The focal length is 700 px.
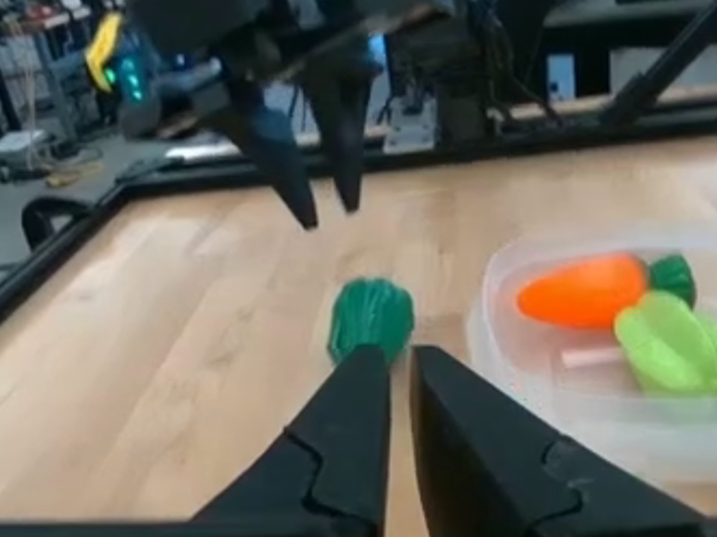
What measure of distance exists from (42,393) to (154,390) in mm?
79

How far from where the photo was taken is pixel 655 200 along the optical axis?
1.755 ft

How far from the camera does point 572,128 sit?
2.156ft

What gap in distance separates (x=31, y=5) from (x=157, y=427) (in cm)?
419.0

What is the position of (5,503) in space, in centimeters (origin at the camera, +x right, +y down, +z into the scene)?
(-17.8, 11.8, 34.8)

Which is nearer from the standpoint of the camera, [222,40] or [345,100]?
[222,40]

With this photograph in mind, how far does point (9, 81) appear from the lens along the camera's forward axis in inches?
163.60

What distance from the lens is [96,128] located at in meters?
4.428

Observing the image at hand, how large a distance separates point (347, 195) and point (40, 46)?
413.7 cm

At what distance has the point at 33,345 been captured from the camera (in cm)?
49.0

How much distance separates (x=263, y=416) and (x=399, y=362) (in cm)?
8.3

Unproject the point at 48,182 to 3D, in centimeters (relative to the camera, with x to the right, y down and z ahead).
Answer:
(-169.5, -46.8, 377.3)

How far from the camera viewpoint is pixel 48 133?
410.1cm

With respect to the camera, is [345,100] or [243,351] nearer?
[345,100]

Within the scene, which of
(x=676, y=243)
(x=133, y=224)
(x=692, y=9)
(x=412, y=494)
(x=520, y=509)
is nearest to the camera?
(x=520, y=509)

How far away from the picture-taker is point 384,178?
67.7 cm

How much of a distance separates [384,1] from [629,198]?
315 millimetres

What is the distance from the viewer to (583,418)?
28.8cm

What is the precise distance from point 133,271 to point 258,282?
0.125 m

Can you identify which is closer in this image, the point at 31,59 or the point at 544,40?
the point at 544,40

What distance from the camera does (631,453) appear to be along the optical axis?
0.285 meters

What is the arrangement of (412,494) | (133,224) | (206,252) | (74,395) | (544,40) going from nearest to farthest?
(412,494) < (74,395) < (206,252) < (133,224) < (544,40)

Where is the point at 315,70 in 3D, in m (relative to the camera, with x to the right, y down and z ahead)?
(-0.021, -0.097, 0.342)
